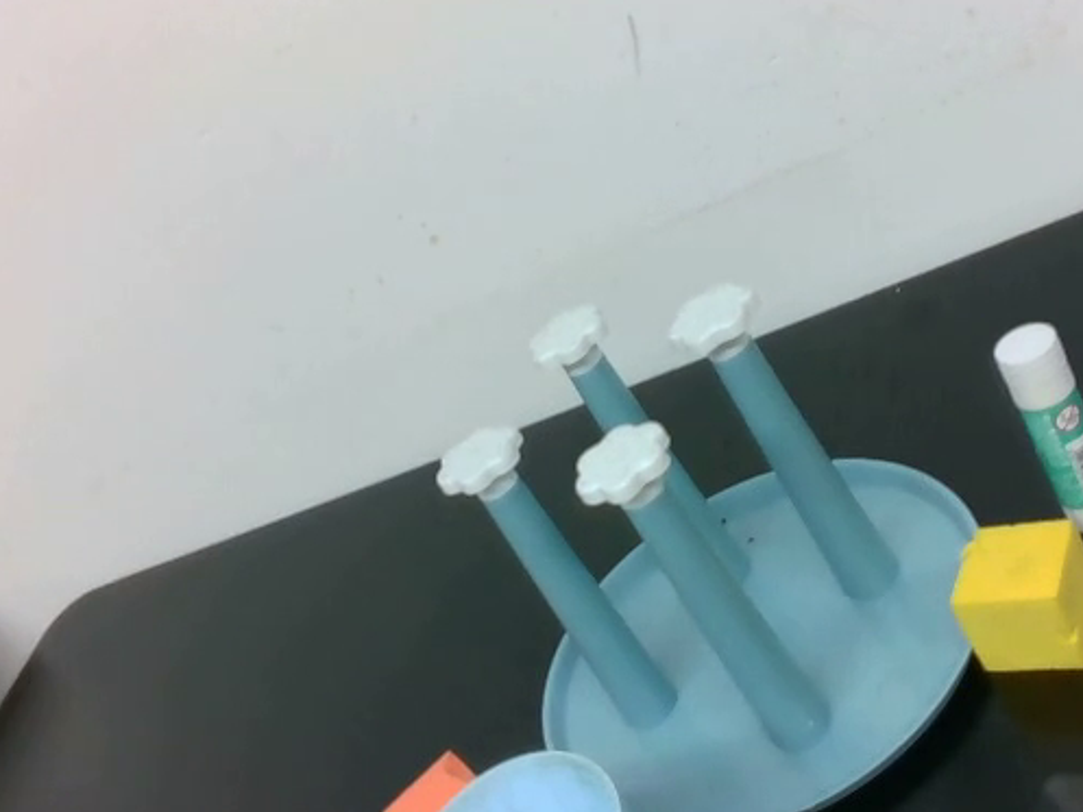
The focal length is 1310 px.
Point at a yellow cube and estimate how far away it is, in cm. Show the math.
Position in the image: (1029, 591)
Endpoints: (1024, 526), (1029, 670)
Apparent size = sqrt((1029 - 1024)^2 + (670 - 526)^2) = 144 px
Actual size: about 4.2 cm
Depth = focal length * actual size / apparent size = 1310 * 4.2 / 144 = 38.2 cm
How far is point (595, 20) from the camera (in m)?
0.55
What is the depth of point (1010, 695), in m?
0.39
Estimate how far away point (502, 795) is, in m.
0.39
